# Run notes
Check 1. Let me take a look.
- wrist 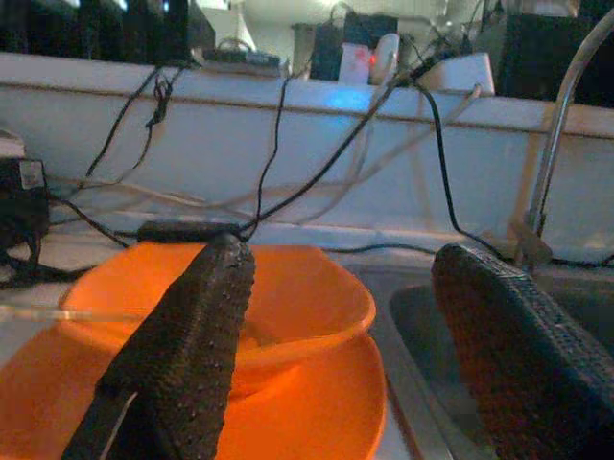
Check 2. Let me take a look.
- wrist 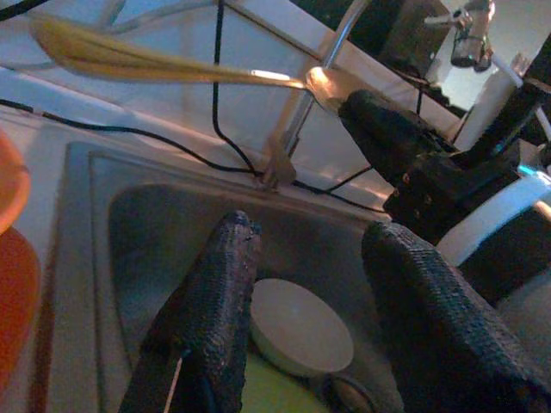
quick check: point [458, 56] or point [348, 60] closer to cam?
point [458, 56]
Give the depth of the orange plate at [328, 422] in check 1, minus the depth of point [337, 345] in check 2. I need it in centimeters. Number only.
-27.0
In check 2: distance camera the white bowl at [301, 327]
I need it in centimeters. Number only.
51.0
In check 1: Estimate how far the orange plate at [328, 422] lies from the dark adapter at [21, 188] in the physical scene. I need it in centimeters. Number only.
49.2
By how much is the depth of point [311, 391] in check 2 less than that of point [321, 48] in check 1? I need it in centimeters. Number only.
11.7
